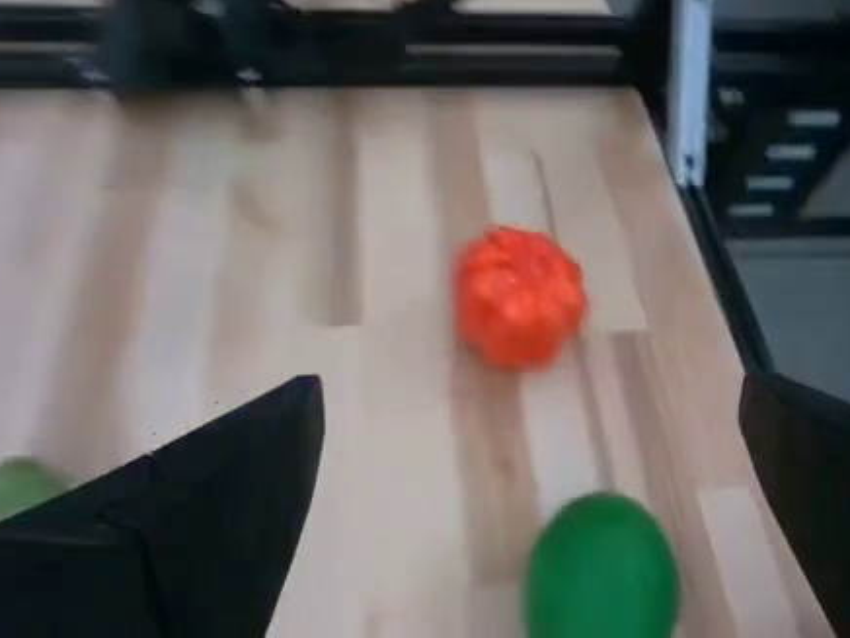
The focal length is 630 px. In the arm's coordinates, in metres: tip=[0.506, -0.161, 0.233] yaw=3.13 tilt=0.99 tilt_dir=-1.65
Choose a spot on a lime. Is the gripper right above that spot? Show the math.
Lime: pixel (601, 564)
Where the gripper would land: (444, 628)
Error right in the image ~ 0.061 m
Error up in the image ~ 0.017 m
Image right, in the arm's axes = (cos(yaw), sin(yaw)) = (cos(3.13), sin(3.13)) = (-1.000, 0.012)
Image up, in the arm's axes = (-sin(yaw), cos(yaw)) = (-0.012, -1.000)
Move = error right * image right + error up * image up = 0.061 * (-1.000, 0.012) + 0.017 * (-0.012, -1.000) = (-0.061, -0.016) m
Target = tip + move = (0.506, -0.161) + (-0.061, -0.016) = (0.445, -0.177) m
Distance to move = sqrt((-0.061)**2 + (-0.016)**2) = 0.063 m
Lined up (within 0.02 m)? 0.063 >= 0.02, so no
